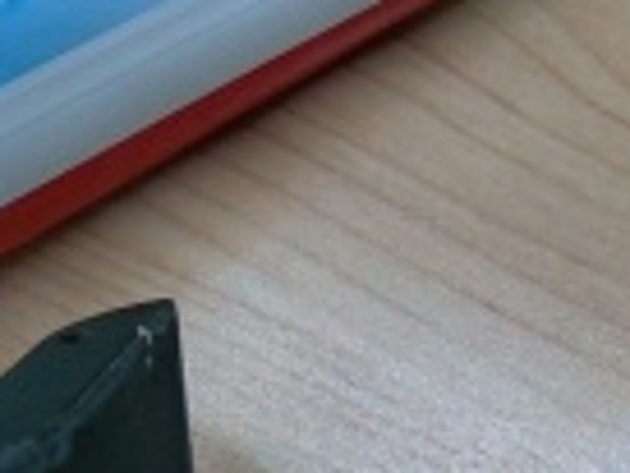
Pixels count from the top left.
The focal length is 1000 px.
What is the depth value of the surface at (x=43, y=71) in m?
0.107

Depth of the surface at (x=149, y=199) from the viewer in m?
0.129

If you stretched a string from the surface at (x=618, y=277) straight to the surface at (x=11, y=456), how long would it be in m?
0.071

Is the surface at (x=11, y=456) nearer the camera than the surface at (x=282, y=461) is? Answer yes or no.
yes

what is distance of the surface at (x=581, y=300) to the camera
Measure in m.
0.111

